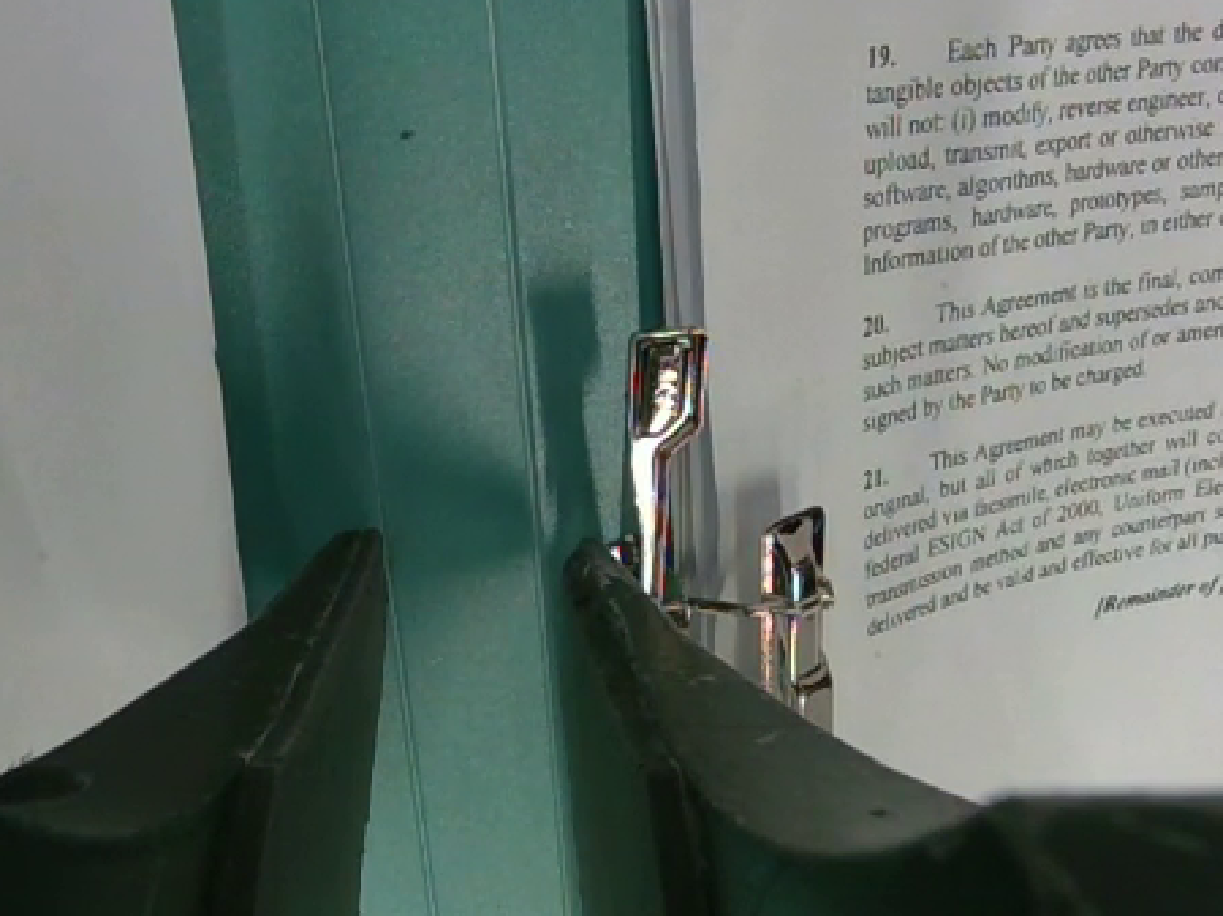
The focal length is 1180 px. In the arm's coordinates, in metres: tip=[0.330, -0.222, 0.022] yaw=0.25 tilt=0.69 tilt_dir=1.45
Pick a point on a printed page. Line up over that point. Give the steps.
Printed page: at (1142, 55)
Where the gripper would land: (449, 552)
Offset right in the image: about 0.099 m
Offset up in the image: about 0.065 m
Image right, in the arm's axes = (cos(yaw), sin(yaw)) = (cos(0.25), sin(0.25)) = (0.969, 0.247)
Image up, in the arm's axes = (-sin(yaw), cos(yaw)) = (-0.247, 0.969)
Move = offset right * image right + offset up * image up = 0.099 * (0.969, 0.247) + 0.065 * (-0.247, 0.969) = (0.080, 0.087) m
New position = tip + move = (0.330, -0.222) + (0.080, 0.087) = (0.410, -0.135) m
Length of the move = sqrt(0.080^2 + 0.087^2) = 0.118 m
Lined up to begin with (within 0.02 m)? 0.118 >= 0.02, so no
